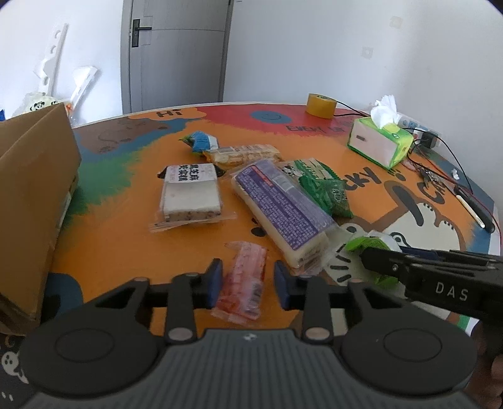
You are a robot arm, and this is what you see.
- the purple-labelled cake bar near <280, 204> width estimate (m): 0.045
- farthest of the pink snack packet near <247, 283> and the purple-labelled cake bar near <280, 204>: purple-labelled cake bar
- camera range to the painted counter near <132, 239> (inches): 7.2
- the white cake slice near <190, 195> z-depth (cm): 19.9
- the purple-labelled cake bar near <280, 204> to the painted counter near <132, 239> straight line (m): 0.130
